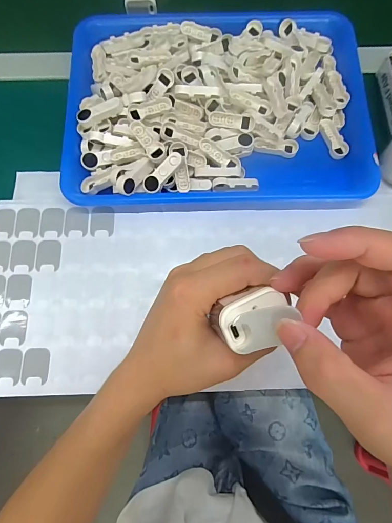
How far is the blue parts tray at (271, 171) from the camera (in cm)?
35.7
